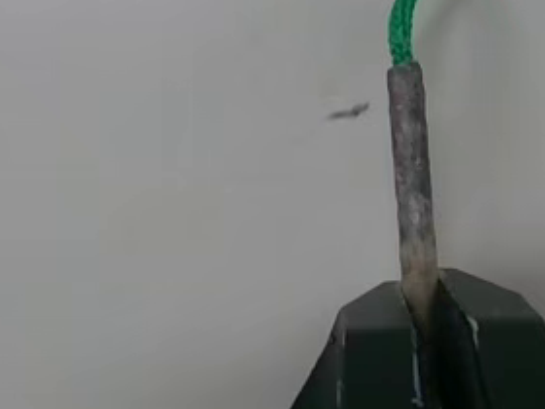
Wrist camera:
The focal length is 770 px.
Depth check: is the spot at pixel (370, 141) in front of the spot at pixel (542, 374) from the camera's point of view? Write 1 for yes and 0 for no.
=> 0
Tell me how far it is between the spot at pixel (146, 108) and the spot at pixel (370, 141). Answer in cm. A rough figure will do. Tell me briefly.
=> It's about 3 centimeters.
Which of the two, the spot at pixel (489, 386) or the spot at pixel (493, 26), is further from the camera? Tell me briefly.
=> The spot at pixel (493, 26) is farther.
